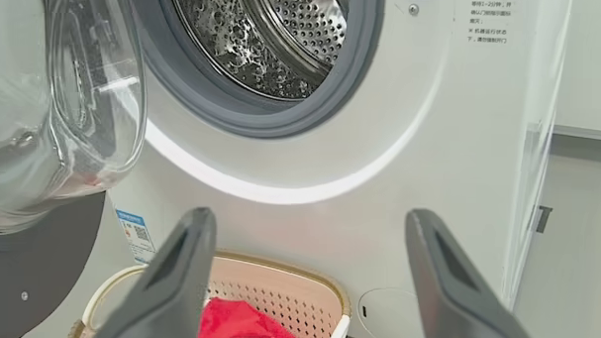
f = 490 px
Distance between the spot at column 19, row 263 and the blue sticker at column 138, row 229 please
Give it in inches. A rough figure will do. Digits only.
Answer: 15
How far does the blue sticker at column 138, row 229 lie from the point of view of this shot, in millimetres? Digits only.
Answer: 733
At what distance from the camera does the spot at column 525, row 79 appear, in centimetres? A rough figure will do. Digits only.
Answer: 38
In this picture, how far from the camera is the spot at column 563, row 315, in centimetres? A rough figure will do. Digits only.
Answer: 63
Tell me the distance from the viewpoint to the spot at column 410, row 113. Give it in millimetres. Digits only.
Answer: 447
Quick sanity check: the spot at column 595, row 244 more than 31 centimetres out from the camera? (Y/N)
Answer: Y.
